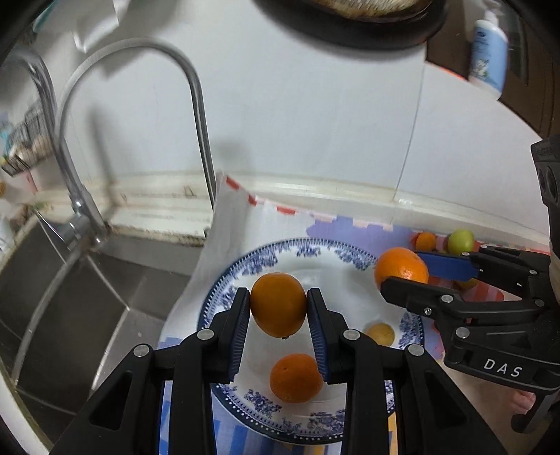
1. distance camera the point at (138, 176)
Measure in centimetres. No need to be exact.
33cm
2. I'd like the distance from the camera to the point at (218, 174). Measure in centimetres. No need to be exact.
22cm
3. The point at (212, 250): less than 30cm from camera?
yes
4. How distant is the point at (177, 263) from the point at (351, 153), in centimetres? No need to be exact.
27cm
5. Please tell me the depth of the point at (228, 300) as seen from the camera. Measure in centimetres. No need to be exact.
20cm
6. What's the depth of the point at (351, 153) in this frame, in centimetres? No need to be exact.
26cm
